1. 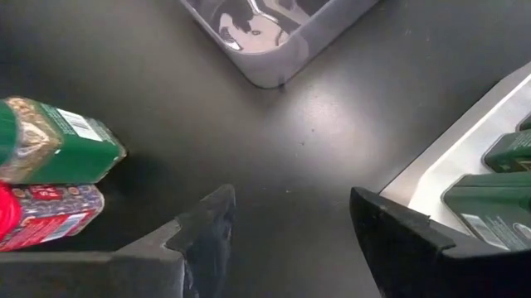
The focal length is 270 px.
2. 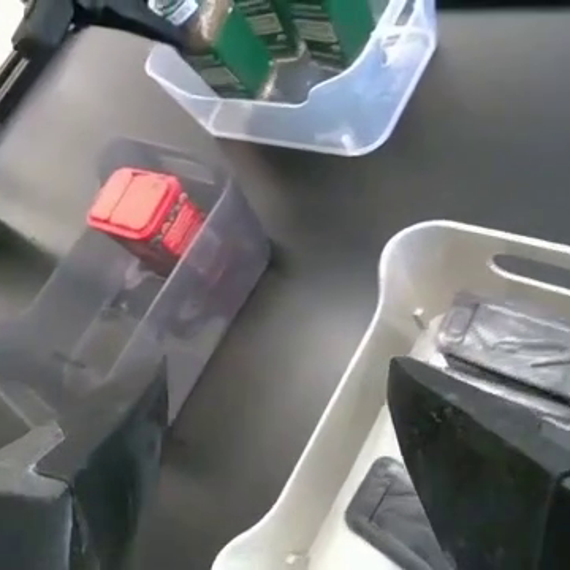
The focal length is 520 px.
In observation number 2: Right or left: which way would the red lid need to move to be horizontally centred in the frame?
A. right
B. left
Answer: A
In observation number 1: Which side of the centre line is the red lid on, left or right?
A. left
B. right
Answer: A
